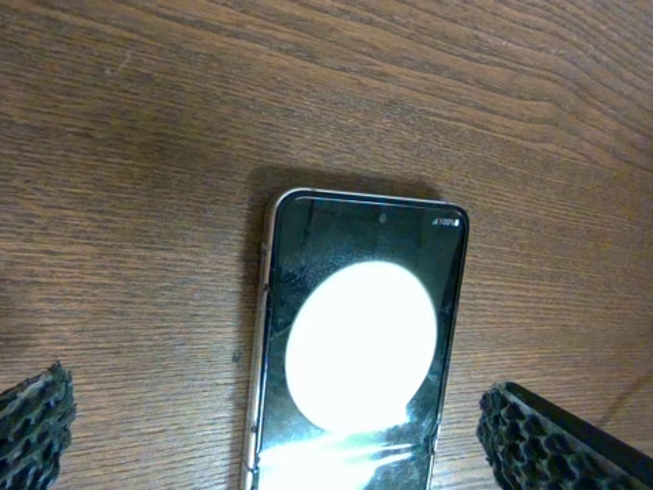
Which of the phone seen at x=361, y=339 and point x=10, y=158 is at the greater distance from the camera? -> phone seen at x=361, y=339
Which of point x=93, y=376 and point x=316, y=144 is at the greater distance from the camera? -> point x=316, y=144
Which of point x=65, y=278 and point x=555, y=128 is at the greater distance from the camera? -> point x=555, y=128
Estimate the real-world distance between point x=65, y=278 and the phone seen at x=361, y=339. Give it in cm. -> 8
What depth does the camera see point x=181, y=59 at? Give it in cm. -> 11
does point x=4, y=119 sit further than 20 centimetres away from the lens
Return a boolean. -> false
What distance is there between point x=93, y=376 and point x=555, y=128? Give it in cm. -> 18
